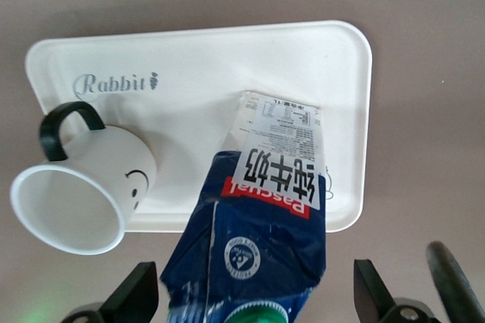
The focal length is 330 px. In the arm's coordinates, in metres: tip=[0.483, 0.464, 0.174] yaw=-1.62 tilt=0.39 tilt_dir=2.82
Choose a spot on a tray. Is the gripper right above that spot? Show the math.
Tray: at (345, 56)
Spot straight below the gripper: (255, 265)
Gap right in the picture ≈ 0.051 m
Gap up in the picture ≈ 0.062 m
Picture right, in the arm's axes = (cos(yaw), sin(yaw)) = (cos(-1.62), sin(-1.62)) = (-0.049, -0.999)
Picture up, in the arm's axes = (-sin(yaw), cos(yaw)) = (0.999, -0.049)
Move = gap right × picture right + gap up × picture up = 0.051 × (-0.049, -0.999) + 0.062 × (0.999, -0.049) = (0.059, -0.054) m
Goal = tip + move = (0.483, 0.464) + (0.059, -0.054) = (0.542, 0.410) m
Distance to move = √(0.059² + (-0.054)²) = 0.080 m
Lined up (within 0.02 m)? 0.080 ≥ 0.02, so no
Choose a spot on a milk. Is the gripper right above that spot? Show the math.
Milk: at (259, 220)
Spot straight below the gripper: (255, 265)
Gap right in the picture ≈ 0.001 m
Gap up in the picture ≈ 0.022 m
Picture right, in the arm's axes = (cos(yaw), sin(yaw)) = (cos(-1.62), sin(-1.62)) = (-0.049, -0.999)
Picture up, in the arm's axes = (-sin(yaw), cos(yaw)) = (0.999, -0.049)
Move = gap right × picture right + gap up × picture up = 0.001 × (-0.049, -0.999) + 0.022 × (0.999, -0.049) = (0.022, -0.002) m
Goal = tip + move = (0.483, 0.464) + (0.022, -0.002) = (0.505, 0.462) m
Distance to move = √(0.022² + (-0.002)²) = 0.022 m
Lined up (within 0.02 m)? 0.022 ≥ 0.02, so no
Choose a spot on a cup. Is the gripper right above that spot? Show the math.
Cup: at (83, 195)
Spot straight below the gripper: (255, 265)
Gap right in the picture ≈ -0.186 m
Gap up in the picture ≈ -0.060 m (measured parallel to the ground, though from here the point appears above the landing spot)
Picture right, in the arm's axes = (cos(yaw), sin(yaw)) = (cos(-1.62), sin(-1.62)) = (-0.049, -0.999)
Picture up, in the arm's axes = (-sin(yaw), cos(yaw)) = (0.999, -0.049)
Move = gap right × picture right + gap up × picture up = -0.186 × (-0.049, -0.999) + (-0.060) × (0.999, -0.049) = (-0.051, 0.189) m
Goal = tip + move = (0.483, 0.464) + (-0.051, 0.189) = (0.432, 0.653) m
Distance to move = √((-0.051)² + 0.189²) = 0.196 m
Lined up (within 0.02 m)? 0.196 ≥ 0.02, so no
